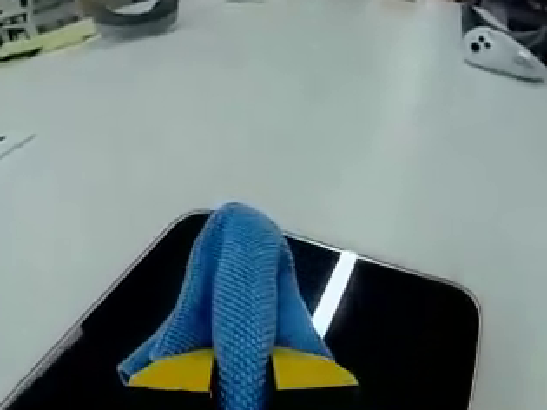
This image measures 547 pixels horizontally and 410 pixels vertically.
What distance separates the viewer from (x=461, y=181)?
234 millimetres

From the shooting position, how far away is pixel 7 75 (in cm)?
47.1

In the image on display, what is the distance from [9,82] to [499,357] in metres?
0.646

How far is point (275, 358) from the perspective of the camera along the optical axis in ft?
0.321

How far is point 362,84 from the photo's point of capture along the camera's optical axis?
1.222 ft

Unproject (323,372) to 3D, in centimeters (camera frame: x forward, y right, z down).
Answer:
(9.0, 1.4, 4.4)

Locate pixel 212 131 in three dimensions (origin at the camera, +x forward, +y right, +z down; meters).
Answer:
(0.284, -0.048, -0.058)

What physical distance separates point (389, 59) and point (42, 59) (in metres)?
0.583

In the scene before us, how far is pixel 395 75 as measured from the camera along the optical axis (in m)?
0.403

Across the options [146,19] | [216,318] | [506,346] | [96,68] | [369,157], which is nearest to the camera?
[216,318]

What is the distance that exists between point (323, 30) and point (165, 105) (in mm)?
385

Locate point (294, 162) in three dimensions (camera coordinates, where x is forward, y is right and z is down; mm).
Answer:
(249, 14, -29)

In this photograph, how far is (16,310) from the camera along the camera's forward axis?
14.3 centimetres

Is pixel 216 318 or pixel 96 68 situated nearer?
pixel 216 318

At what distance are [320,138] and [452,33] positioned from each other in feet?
2.017

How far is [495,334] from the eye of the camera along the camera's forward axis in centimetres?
14.1

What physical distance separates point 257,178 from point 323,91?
0.539 ft

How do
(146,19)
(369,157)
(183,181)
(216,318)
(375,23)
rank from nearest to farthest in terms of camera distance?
(216,318)
(183,181)
(369,157)
(146,19)
(375,23)

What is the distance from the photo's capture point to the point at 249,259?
0.411 feet

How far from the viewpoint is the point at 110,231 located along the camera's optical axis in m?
0.191

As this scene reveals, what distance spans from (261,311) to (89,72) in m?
0.460

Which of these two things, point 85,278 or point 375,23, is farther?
point 375,23

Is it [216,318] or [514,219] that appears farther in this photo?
[514,219]
